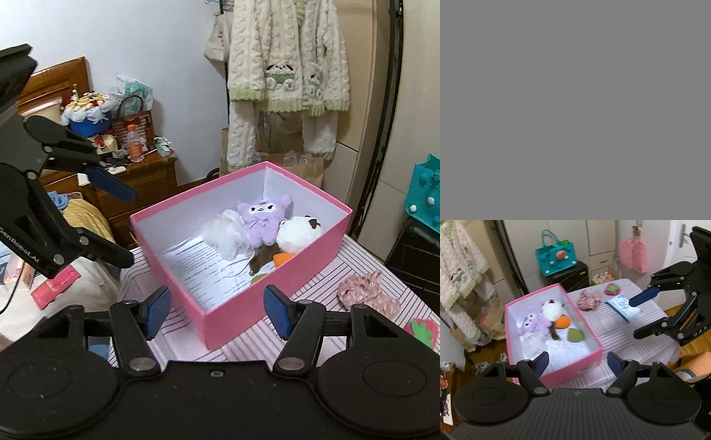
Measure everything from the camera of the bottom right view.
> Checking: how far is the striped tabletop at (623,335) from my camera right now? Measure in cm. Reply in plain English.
The distance between the lens and the striped tabletop at (623,335) is 38.9 cm.
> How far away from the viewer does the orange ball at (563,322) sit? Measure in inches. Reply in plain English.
Seen from the camera, the orange ball at (563,322) lies at a depth of 16.1 in.
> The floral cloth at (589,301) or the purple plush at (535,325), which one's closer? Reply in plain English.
Depth-wise, of the purple plush at (535,325) and the floral cloth at (589,301), the nearer is the purple plush.
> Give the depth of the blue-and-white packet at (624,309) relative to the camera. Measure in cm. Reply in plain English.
The z-distance from the camera to the blue-and-white packet at (624,309) is 43.8 cm.
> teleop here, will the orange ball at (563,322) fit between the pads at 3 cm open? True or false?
False
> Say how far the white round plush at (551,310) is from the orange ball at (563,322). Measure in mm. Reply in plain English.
The vector from the white round plush at (551,310) to the orange ball at (563,322) has a length of 57 mm.
